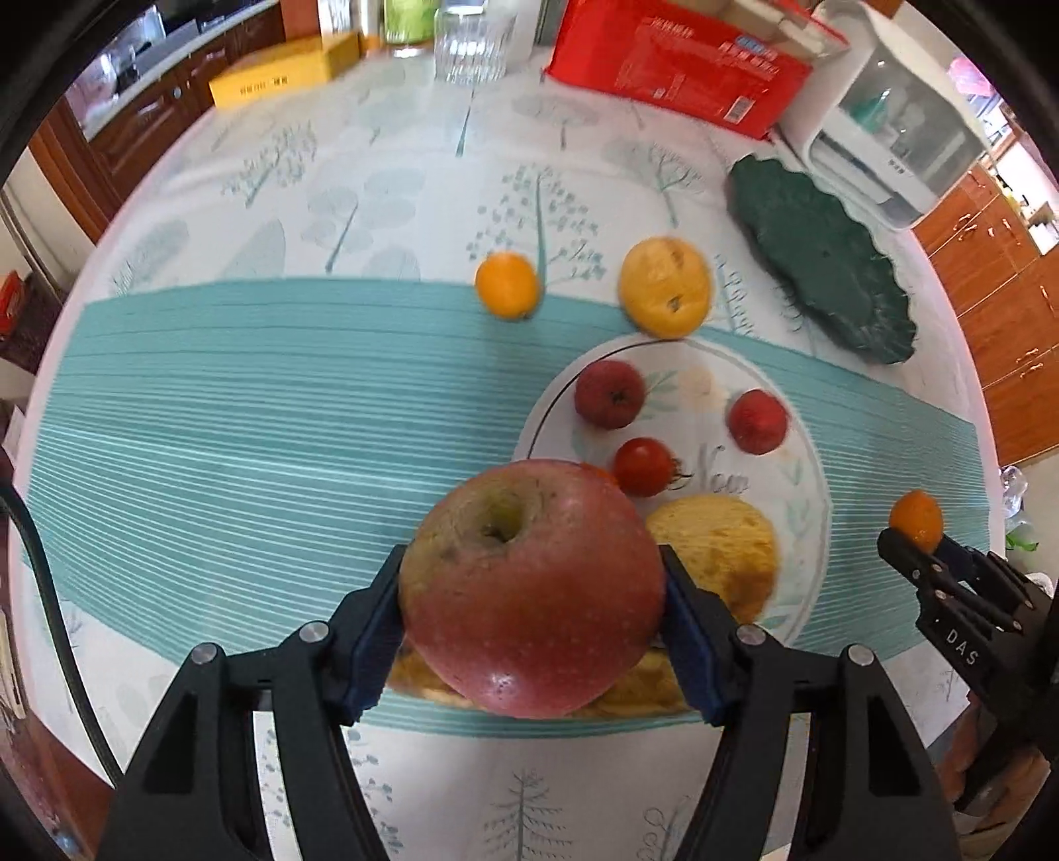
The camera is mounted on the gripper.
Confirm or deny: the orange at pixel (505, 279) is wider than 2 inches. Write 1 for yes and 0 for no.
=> 0
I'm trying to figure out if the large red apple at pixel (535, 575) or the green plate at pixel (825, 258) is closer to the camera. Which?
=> large red apple
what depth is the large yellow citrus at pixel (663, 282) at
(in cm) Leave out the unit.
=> 17.6
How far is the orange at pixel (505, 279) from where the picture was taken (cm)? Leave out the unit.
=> 18.4
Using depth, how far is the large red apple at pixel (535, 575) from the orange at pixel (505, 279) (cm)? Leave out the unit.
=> 15.0
